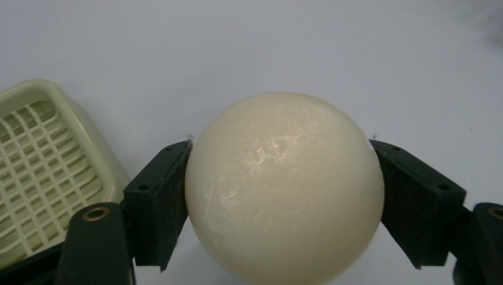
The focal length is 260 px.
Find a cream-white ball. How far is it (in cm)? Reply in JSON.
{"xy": [285, 184], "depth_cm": 7.1}
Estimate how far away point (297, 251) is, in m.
0.07
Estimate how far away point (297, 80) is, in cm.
22.2
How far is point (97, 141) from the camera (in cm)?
16.3
